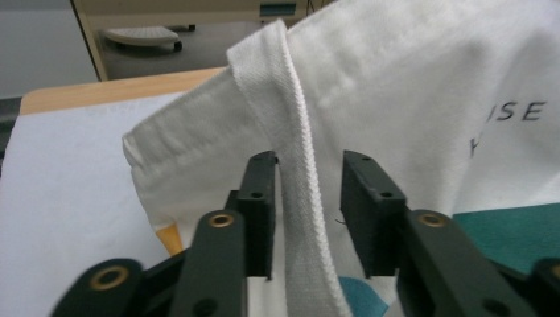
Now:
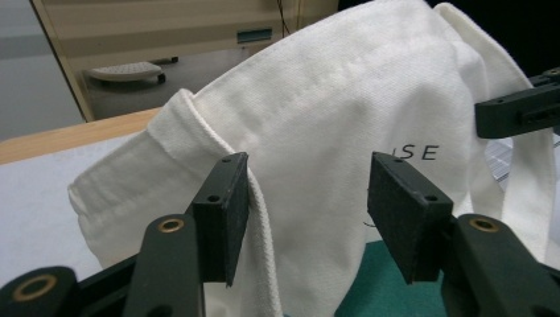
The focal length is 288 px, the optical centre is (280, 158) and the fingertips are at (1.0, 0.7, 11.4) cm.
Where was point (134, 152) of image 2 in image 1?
[211, 93]
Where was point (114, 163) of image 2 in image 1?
[186, 105]
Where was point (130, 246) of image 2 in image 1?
[187, 200]
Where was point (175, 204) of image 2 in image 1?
[244, 155]
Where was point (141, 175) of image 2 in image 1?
[214, 120]
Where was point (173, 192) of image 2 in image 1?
[245, 142]
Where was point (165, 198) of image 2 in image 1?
[235, 149]
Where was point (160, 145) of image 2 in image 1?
[240, 87]
